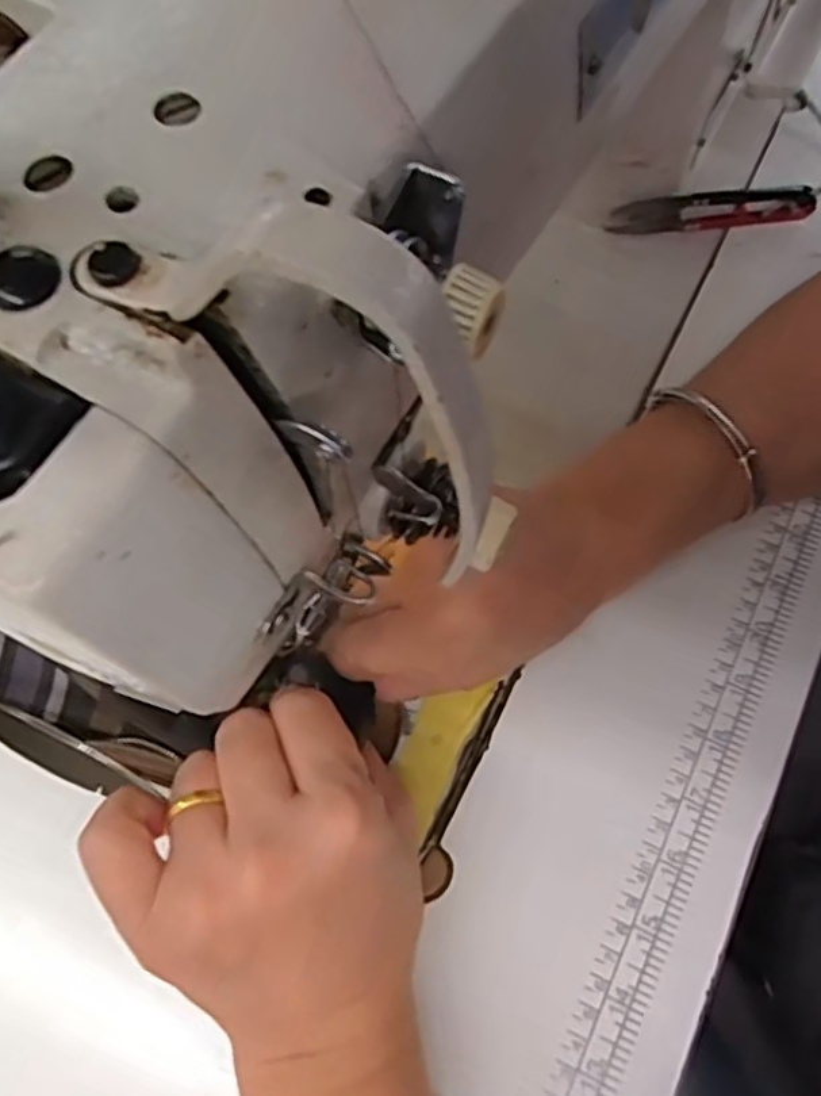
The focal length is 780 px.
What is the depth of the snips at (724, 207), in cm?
40.2
